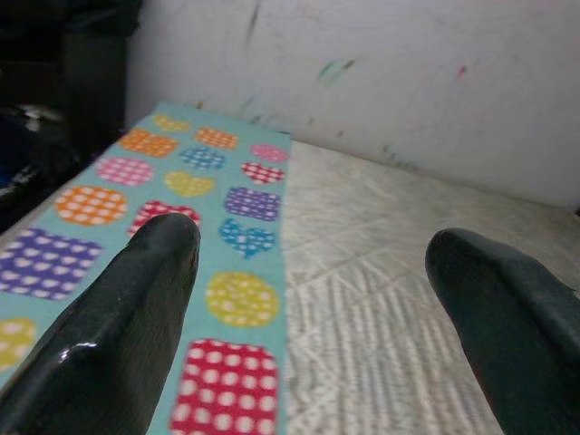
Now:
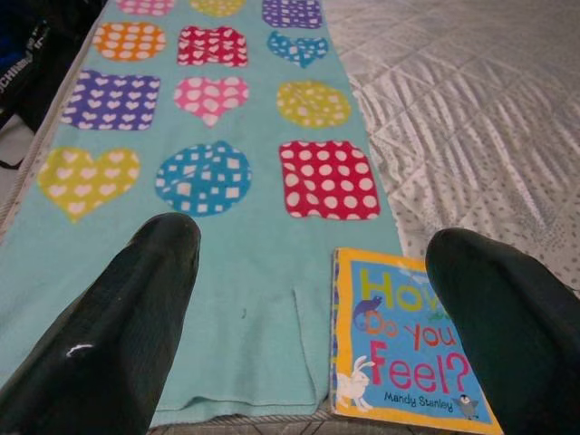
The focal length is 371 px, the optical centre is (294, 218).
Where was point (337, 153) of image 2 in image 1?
[248, 360]
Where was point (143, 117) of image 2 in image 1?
[65, 285]
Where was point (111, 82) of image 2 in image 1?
[52, 242]
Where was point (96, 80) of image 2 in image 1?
[38, 238]
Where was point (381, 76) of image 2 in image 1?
[319, 278]
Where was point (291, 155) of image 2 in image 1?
[199, 355]
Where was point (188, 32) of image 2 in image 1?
[151, 205]
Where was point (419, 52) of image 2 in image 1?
[359, 258]
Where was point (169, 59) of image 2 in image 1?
[121, 228]
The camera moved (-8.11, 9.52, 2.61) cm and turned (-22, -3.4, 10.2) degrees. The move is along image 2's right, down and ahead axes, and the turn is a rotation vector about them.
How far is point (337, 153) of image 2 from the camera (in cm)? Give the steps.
Match in image 1: (248, 360)
Lens distortion: small
With the camera's turn undone = (248, 360) rotated by (22, 3.4, -10.2) degrees = (285, 215)
Shift in y = 215 - 153 = 62 px
Pixels from centre = 215 - 218 = -3 px
Depth = (focal length · move down - pixels from centre · move ahead) / shift = (371 · 9.52 - (-3) · 2.61) / 62 = (3531.92 - (-7.83)) / 62 = 3539.75 / 62 = 57.1 cm
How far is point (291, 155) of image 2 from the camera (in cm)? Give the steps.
Match in image 1: (199, 355)
Lens distortion: small
With the camera's turn undone = (199, 355) rotated by (22, 3.4, -10.2) degrees = (239, 218)
Shift in y = 218 - 155 = 63 px
Pixels from centre = 218 - 218 = 0 px
Depth = (focal length · move down - pixels from centre · move ahead) / shift = (371 · 9.52 - 0 · 2.61) / 63 = (3531.92 - 0) / 63 = 3531.92 / 63 = 56.1 cm
